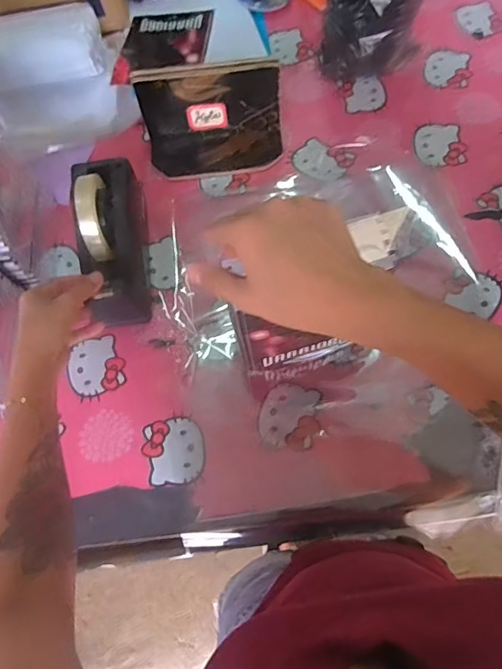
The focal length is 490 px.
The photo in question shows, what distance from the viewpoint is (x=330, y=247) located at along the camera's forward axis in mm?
314

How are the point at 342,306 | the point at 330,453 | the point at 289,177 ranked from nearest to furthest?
the point at 342,306
the point at 330,453
the point at 289,177

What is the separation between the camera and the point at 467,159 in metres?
0.721

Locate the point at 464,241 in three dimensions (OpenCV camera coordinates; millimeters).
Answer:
(283, -124, 653)

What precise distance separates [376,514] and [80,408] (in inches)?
15.21

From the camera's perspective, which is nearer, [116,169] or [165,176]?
[116,169]

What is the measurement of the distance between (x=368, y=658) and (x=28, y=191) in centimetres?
65.0

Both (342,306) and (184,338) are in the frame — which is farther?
(184,338)

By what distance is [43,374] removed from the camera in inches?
18.74

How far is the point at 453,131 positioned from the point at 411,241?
0.209 meters

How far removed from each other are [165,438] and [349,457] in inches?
8.94

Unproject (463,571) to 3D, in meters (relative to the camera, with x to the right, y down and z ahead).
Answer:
(0.574, 0.641, 1.332)

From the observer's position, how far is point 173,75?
0.659 m

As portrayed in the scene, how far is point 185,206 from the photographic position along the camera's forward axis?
717 millimetres

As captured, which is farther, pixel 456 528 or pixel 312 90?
pixel 312 90

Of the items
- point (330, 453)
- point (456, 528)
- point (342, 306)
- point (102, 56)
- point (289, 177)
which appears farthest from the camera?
point (102, 56)

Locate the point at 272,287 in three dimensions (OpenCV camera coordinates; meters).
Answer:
(0.014, -0.030, 0.316)

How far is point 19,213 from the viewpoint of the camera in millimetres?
622

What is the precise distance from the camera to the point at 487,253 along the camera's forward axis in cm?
65.5

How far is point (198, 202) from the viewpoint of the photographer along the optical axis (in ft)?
2.368

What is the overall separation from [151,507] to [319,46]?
2.481 feet

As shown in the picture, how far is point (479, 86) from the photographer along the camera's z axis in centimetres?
77.0

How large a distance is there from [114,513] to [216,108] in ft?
1.837
